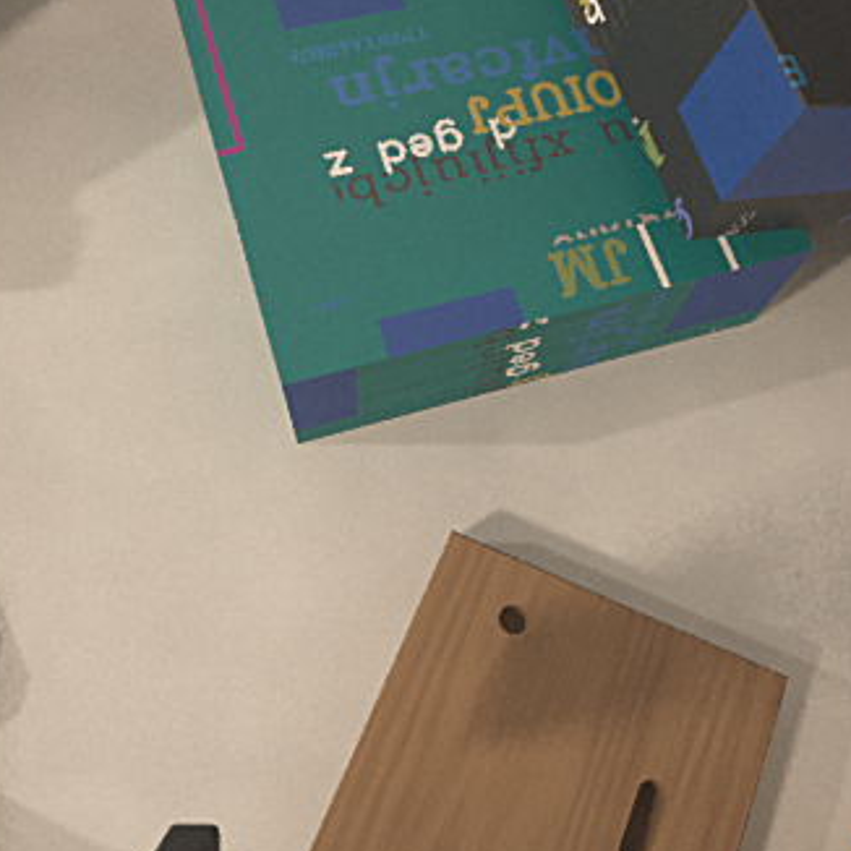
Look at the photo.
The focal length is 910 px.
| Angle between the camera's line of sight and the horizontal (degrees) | 69 degrees |
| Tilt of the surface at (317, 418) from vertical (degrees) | 0 degrees |
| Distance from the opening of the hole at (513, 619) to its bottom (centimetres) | 0.5 centimetres |
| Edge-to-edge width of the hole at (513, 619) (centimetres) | 0.6 centimetres |
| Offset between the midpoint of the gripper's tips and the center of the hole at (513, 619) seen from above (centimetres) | 4.0 centimetres |
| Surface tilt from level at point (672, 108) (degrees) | 76 degrees |
